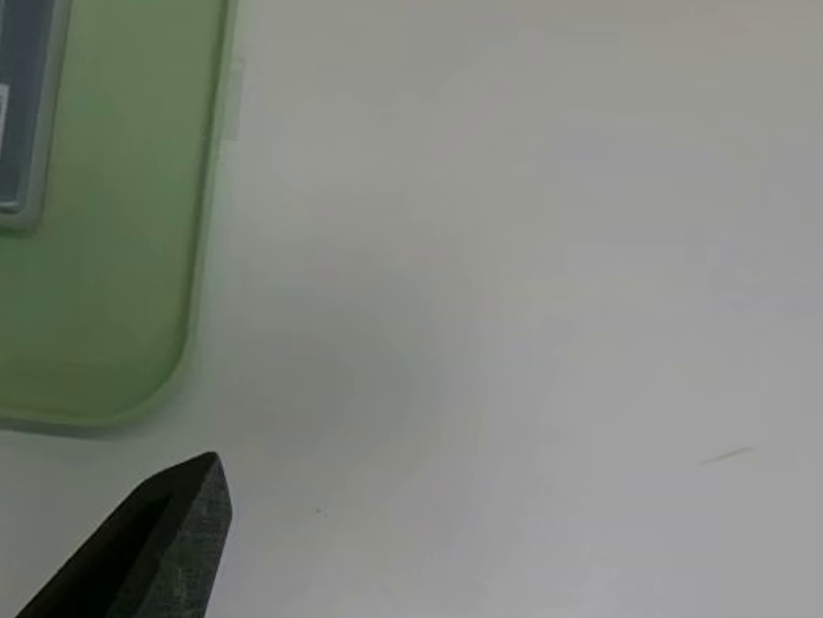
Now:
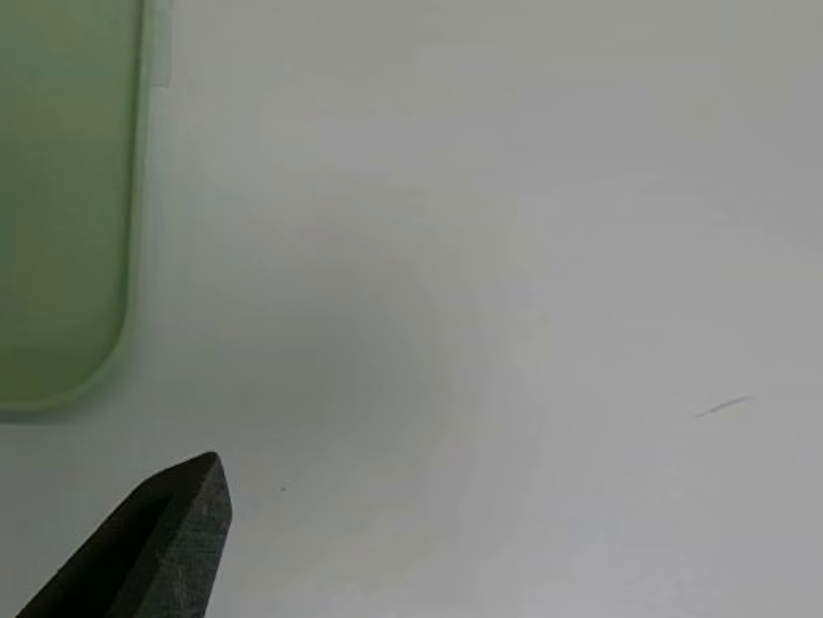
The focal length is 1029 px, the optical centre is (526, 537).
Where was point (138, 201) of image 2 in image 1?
[202, 241]
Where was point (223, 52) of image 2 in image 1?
[287, 112]
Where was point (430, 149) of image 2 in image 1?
[470, 207]
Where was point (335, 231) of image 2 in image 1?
[379, 277]
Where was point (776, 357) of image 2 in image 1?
[779, 413]
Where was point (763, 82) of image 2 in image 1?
[777, 161]
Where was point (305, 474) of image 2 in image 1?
[339, 498]
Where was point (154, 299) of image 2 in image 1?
[210, 330]
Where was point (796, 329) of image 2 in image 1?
[799, 387]
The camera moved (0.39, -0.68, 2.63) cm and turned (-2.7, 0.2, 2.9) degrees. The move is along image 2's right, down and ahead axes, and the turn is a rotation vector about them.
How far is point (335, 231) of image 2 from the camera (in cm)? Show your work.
Match in image 1: (379, 277)
Lens distortion: small
Corrected for the turn = (379, 277) rotated by (2.7, -0.2, -2.9) degrees = (359, 233)
Disparity in x = 359 - 335 = 24 px
Pixels from centre = 359 - 526 = -167 px
Depth = (focal length × move right - pixels from centre × move ahead) / disparity = (1029 × 0.39 - (-167) × 2.63) / 24 = (401.31 - (-439.21)) / 24 = 840.52 / 24 = 35.0 cm
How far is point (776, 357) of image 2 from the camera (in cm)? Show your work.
Match in image 1: (779, 413)
Lens distortion: small
Corrected for the turn = (779, 413) rotated by (2.7, -0.2, -2.9) degrees = (769, 351)
Disparity in x = 769 - 776 = -7 px, too small to triangulate
Depth ≈ 37.0 cm
